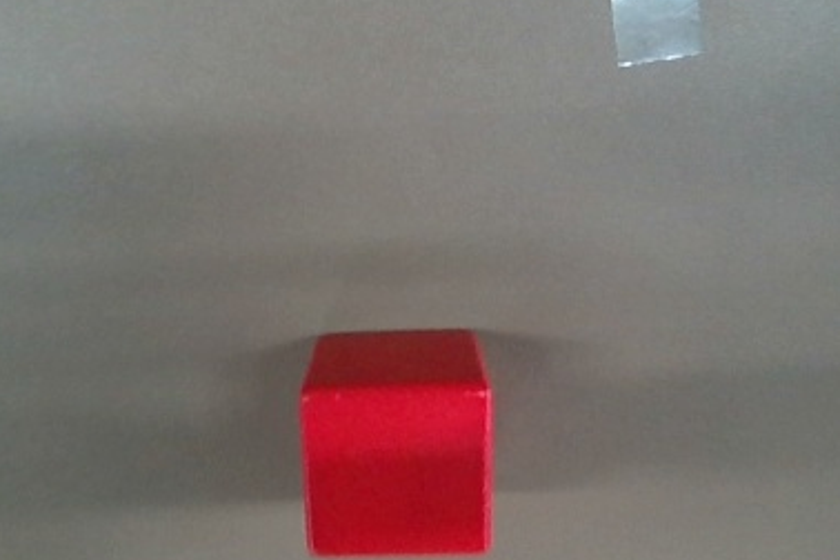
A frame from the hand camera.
[INFO] range to the red block: 9 inches
[INFO] the red block grip opening: 2 inches
